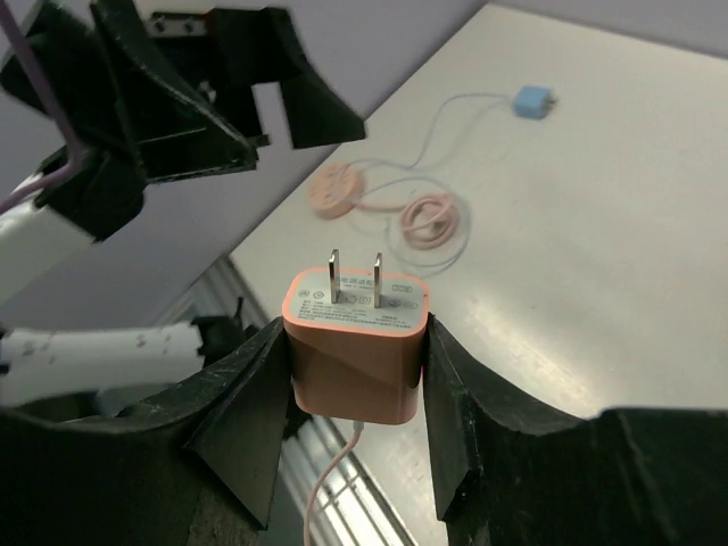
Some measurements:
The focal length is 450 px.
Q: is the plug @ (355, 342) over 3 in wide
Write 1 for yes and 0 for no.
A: 0
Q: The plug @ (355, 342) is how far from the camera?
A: Approx. 12 cm.
